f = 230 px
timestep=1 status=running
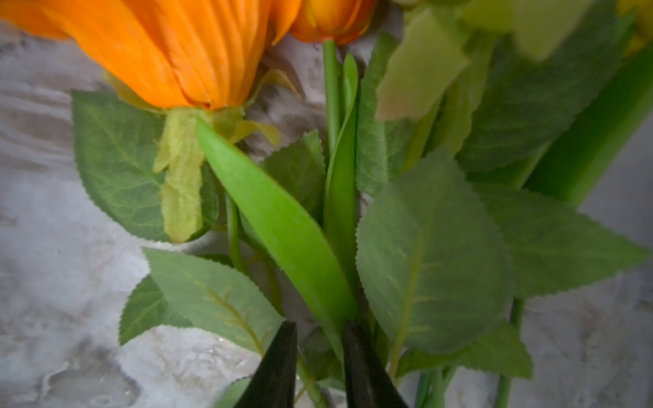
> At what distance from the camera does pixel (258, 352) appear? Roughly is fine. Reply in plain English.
Measured from the camera, pixel (258, 352) is 88 mm away.
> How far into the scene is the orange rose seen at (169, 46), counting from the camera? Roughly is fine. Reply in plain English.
In camera coordinates, the orange rose seen at (169, 46) has a depth of 58 mm.
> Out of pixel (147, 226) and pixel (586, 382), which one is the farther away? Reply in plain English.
Comparing how far pixel (147, 226) and pixel (586, 382) are from the camera, the farther is pixel (586, 382).
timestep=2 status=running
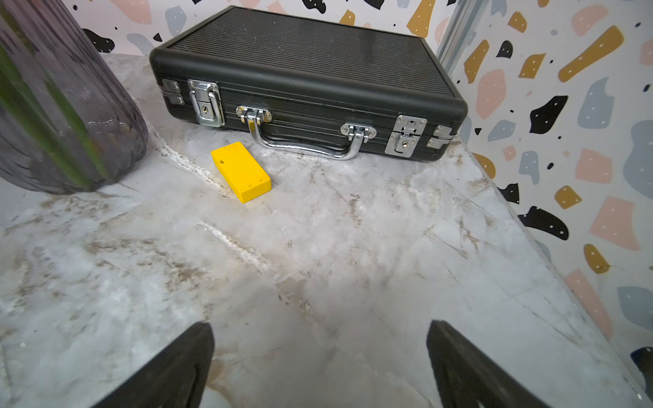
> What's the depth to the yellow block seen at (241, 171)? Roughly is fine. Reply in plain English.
The yellow block seen at (241, 171) is at a depth of 204 mm.
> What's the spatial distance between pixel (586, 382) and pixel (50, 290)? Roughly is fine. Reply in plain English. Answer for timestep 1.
The Euclidean distance from pixel (586, 382) to pixel (50, 290) measures 271 mm.
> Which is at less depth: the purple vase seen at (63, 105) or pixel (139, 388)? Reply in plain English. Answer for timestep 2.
Looking at the purple vase seen at (63, 105) and pixel (139, 388), the camera sits closer to pixel (139, 388).
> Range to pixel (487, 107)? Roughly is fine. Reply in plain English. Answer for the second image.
The camera sees pixel (487, 107) at a depth of 357 mm.
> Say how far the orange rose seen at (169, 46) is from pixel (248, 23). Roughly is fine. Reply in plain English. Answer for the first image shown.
Going straight from the orange rose seen at (169, 46) to pixel (248, 23) covers 21 mm.
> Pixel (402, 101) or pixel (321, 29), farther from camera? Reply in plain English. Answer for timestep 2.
Of pixel (402, 101) and pixel (321, 29), the more remote from the camera is pixel (321, 29).
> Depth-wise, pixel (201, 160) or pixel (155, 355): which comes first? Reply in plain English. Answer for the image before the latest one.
Out of pixel (201, 160) and pixel (155, 355), closest to the camera is pixel (201, 160).
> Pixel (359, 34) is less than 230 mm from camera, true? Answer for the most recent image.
no
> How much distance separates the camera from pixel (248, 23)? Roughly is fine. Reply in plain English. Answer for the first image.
The range from the camera to pixel (248, 23) is 61 mm.
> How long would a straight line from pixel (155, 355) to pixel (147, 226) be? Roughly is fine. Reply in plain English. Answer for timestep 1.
The distance of pixel (155, 355) from pixel (147, 226) is about 62 mm.
